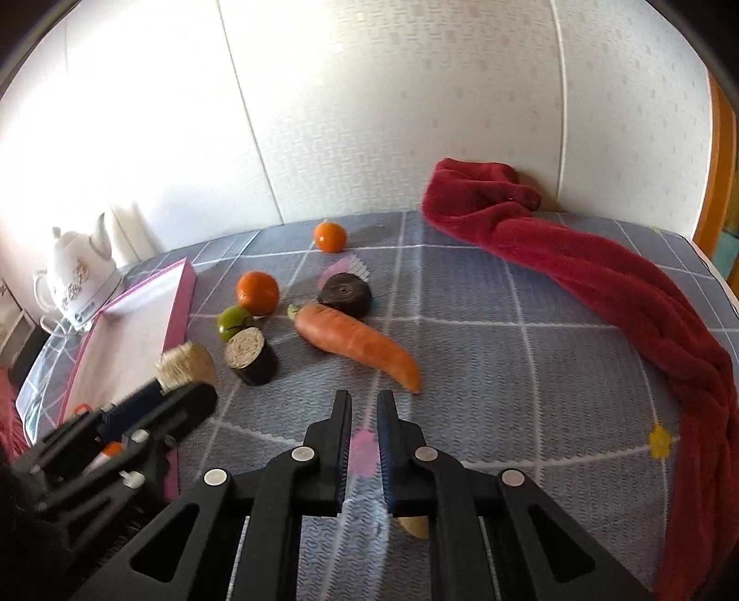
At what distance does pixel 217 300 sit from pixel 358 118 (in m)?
0.27

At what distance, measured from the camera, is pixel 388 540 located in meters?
0.11

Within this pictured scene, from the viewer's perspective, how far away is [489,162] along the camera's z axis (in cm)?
26.6

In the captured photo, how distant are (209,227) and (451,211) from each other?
1.256ft

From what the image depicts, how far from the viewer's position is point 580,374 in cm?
15.0

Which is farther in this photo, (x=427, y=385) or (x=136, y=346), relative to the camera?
(x=136, y=346)

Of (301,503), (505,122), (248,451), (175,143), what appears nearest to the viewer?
(301,503)

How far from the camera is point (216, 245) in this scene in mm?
391

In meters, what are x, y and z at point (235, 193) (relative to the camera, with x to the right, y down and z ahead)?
(-0.190, -0.193, 0.360)

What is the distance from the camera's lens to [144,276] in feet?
1.28

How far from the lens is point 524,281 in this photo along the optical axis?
0.722 feet

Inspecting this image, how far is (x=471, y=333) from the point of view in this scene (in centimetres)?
19.4

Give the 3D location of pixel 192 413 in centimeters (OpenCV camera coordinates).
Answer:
(-7.7, 4.0, 10.6)

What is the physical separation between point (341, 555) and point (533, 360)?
168 millimetres

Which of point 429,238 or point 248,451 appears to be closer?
point 248,451

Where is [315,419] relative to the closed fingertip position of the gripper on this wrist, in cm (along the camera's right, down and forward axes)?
(-3.1, 2.4, 4.0)

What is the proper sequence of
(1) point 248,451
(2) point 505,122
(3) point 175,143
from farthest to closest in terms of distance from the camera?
1. (3) point 175,143
2. (2) point 505,122
3. (1) point 248,451

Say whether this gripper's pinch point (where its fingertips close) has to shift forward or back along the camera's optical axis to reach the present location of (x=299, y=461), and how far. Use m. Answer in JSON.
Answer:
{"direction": "back", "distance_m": 0.055}

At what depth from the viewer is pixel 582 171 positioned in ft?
0.82

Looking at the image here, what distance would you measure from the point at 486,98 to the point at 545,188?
14.1 cm

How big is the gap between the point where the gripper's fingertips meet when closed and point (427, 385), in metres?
0.06

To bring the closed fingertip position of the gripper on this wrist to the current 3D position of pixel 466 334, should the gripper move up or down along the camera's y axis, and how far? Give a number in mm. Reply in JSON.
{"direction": "up", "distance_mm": 28}

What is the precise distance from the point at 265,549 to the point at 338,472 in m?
0.03

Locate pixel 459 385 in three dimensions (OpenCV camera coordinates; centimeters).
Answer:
(6.0, 3.9, 16.8)

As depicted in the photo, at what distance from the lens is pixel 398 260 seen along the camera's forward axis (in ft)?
0.89

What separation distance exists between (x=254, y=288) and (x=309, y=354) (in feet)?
0.25

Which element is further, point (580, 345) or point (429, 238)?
point (429, 238)
